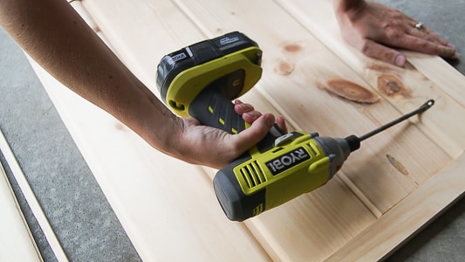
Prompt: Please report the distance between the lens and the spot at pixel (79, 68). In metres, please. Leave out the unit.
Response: 0.621

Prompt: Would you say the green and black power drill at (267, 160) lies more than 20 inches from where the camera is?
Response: yes

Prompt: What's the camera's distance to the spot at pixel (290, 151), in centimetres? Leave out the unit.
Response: 66.0

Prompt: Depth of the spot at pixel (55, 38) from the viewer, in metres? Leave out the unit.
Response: 0.604

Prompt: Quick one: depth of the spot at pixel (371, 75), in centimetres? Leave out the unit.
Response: 81.7

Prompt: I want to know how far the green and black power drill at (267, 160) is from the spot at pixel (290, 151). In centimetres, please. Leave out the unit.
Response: 2.4

